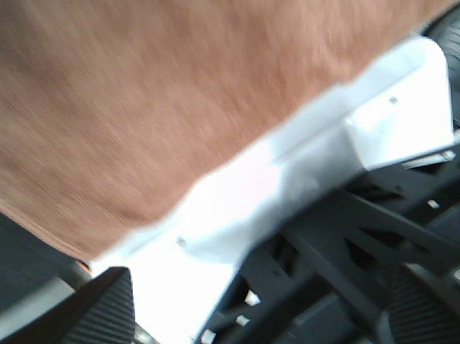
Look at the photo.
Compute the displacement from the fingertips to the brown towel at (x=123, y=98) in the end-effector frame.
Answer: left by 55mm, up by 45mm and forward by 70mm
